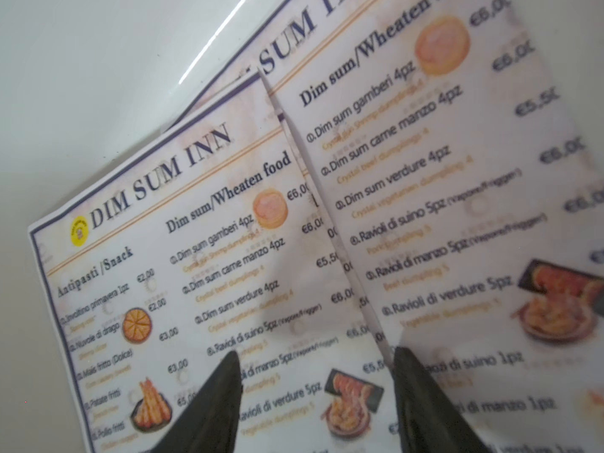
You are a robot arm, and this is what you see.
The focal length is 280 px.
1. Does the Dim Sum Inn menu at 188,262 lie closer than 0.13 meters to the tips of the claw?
yes
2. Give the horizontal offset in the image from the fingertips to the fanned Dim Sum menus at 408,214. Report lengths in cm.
3 centimeters to the right
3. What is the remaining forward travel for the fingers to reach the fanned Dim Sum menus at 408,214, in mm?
approximately 15 millimeters
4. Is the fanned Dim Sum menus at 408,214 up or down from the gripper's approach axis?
up
